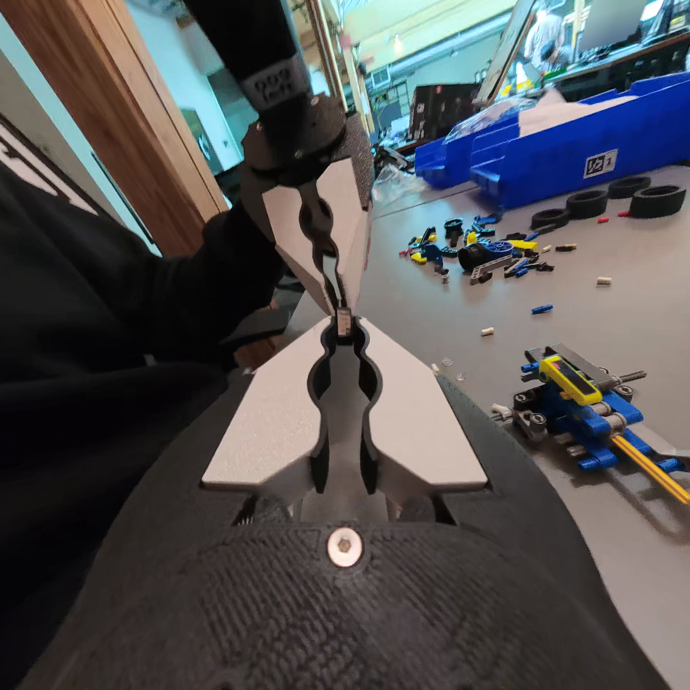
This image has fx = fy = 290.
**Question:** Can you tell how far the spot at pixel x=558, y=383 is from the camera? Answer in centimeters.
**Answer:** 15.3 centimeters

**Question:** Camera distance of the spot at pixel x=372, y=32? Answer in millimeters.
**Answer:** 4806 millimeters

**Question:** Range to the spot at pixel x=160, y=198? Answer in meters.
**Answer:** 0.741 meters

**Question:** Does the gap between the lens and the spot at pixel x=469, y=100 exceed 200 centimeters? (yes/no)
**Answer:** No

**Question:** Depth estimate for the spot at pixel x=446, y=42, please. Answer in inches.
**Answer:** 185.4 inches

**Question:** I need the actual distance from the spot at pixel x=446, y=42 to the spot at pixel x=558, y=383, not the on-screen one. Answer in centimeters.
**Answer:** 689.1 centimeters

